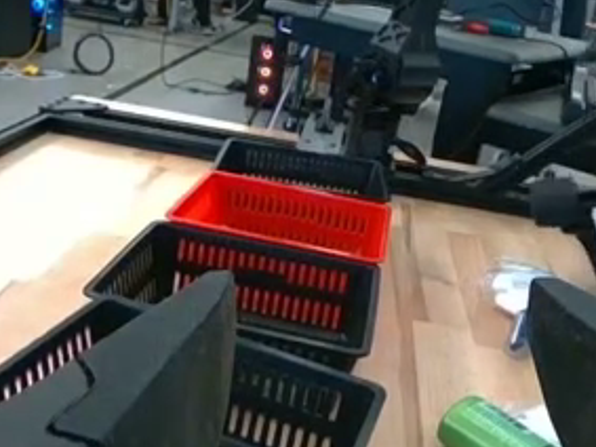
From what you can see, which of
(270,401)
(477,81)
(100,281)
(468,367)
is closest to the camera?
(270,401)

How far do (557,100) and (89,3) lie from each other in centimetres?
331.2

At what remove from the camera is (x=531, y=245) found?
0.602 m

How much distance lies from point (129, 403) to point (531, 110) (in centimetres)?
92.9

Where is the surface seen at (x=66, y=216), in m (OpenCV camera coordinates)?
(-0.172, -0.006, 0.516)

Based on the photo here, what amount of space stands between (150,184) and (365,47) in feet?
0.900

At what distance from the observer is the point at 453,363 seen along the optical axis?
1.377 ft

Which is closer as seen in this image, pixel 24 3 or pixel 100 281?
pixel 100 281

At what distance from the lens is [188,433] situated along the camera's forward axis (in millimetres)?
85

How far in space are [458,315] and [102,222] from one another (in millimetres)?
270

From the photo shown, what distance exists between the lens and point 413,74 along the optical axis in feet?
2.195

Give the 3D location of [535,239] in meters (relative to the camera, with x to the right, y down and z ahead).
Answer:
(0.219, 0.014, 0.619)

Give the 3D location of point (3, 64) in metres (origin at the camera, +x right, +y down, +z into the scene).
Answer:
(-1.418, -0.769, 3.286)

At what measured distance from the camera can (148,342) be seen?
82 mm

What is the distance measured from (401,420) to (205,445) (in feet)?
0.971

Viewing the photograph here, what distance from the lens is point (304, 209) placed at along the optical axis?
536mm

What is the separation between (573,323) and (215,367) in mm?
49

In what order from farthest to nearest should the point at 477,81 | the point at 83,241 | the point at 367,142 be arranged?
1. the point at 477,81
2. the point at 367,142
3. the point at 83,241

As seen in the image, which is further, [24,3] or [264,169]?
[24,3]

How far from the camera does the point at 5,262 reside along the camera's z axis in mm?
452

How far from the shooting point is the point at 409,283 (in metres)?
0.506

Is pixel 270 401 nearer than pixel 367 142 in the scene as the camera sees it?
Yes

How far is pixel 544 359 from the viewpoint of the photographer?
0.328 ft
